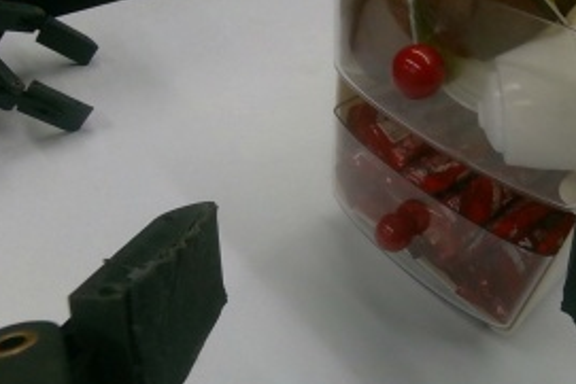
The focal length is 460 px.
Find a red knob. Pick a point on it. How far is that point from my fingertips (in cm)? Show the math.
Where the fingertips would meet: at (386, 221), depth ~ 11.2 cm
Red knob: at (417, 71), depth ~ 15.6 cm
Ahead = object depth - fingertip depth = 15.6 - 11.2 = 4.4 cm
Right of the fingertips ~ 1.4 cm
Down from the fingertips ~ -4.8 cm
Total distance = sqrt(ahead**2 + right**2 + down**2) = sqrt(4.4**2 + 1.4**2 + (-4.8)**2) = 6.7 cm
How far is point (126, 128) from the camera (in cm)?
33.0
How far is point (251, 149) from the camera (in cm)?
32.1
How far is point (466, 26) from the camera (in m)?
0.15
